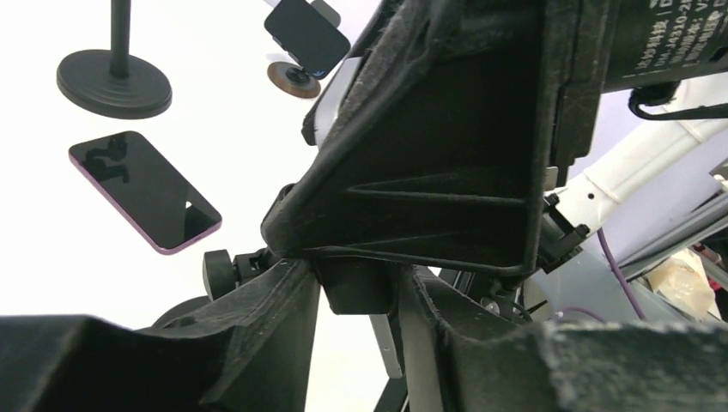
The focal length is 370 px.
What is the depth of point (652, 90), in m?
0.123
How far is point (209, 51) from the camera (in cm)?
57.2
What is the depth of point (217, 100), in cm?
50.8
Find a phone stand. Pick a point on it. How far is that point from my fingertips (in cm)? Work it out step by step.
Where the fingertips would meet: pixel (357, 251), depth ≈ 14.9 cm
Phone stand: pixel (112, 83), depth ≈ 41.8 cm
Forward = object depth - fingertip depth = 41.8 - 14.9 = 26.9 cm
Right of the fingertips ≈ -28.6 cm
Down from the fingertips ≈ -16.0 cm
Distance = √(forward² + right² + down²) = √(26.9² + (-28.6)² + (-16.0)²) = 42.4 cm
